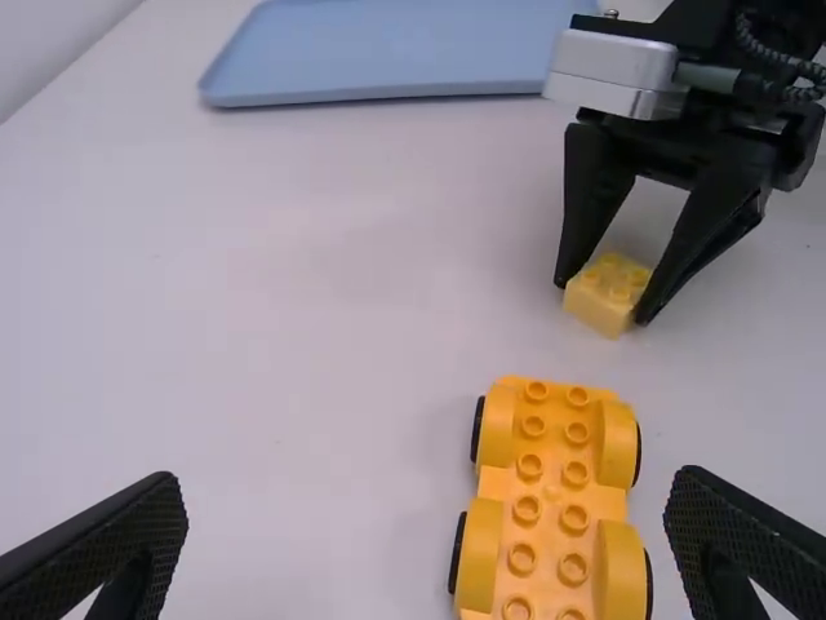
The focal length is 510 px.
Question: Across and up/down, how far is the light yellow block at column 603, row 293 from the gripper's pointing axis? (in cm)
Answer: right: 8.5 cm, down: 2.4 cm

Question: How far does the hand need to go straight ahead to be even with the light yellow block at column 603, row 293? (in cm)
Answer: 14.9 cm

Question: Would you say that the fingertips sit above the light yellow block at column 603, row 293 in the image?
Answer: no

